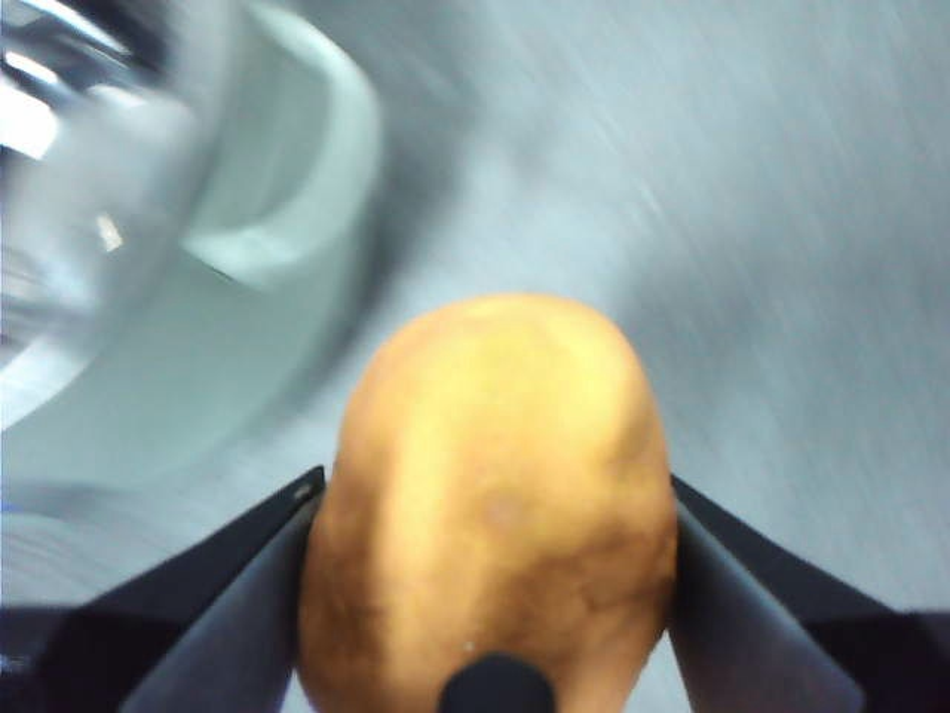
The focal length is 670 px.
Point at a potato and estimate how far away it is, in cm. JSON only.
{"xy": [490, 492], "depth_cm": 8.5}
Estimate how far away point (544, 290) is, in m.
0.296
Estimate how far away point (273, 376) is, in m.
0.251
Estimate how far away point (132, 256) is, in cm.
16.8
